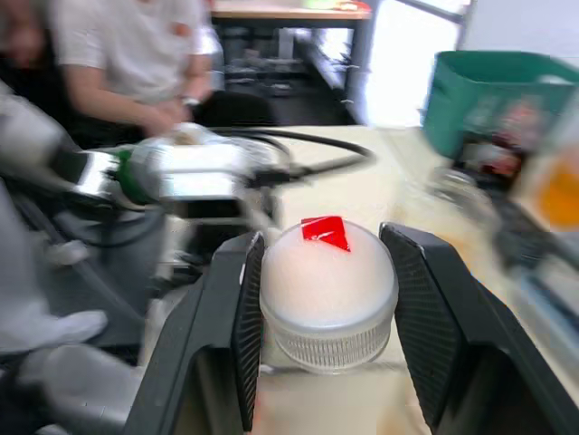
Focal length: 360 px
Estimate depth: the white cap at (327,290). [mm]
It's 82mm away.
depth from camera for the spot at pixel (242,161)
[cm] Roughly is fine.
20cm from the camera.
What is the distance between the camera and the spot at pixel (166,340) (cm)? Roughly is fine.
The depth is 6cm.
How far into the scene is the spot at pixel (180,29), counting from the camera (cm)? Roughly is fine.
108cm from the camera.
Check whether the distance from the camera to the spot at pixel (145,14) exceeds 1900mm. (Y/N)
N.
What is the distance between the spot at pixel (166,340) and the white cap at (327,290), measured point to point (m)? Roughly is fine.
Roughly 0.04m in a straight line.
